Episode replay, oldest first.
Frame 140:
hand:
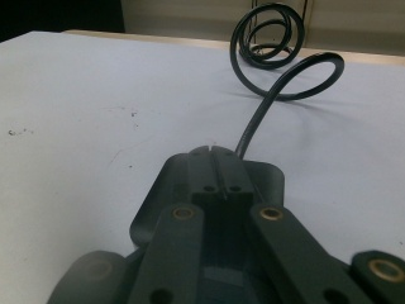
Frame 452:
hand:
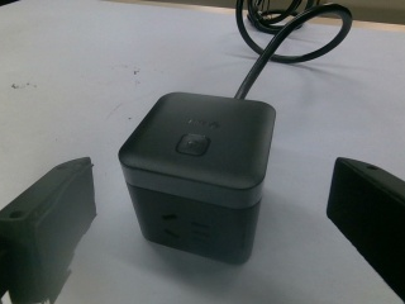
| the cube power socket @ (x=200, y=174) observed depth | 10 centimeters |
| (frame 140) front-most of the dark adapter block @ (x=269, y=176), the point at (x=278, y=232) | the point at (x=278, y=232) |
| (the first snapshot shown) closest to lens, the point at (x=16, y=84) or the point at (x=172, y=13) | the point at (x=16, y=84) |
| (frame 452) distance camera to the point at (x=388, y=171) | 18 centimeters |
